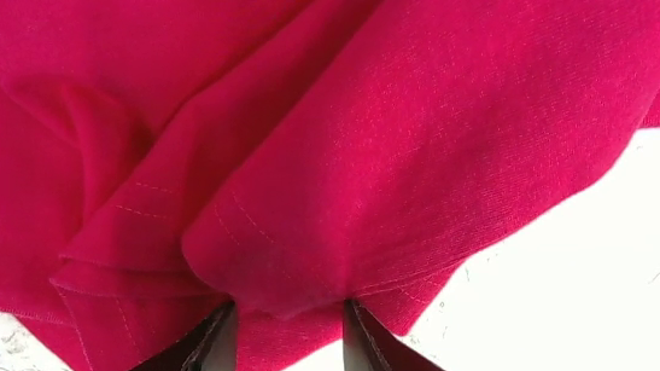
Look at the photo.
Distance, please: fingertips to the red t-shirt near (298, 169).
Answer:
The red t-shirt near (298, 169) is 0.056 meters away.
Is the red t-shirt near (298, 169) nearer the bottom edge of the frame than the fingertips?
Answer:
No.
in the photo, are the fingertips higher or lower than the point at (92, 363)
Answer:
In the photo, the fingertips appear higher than the point at (92, 363).
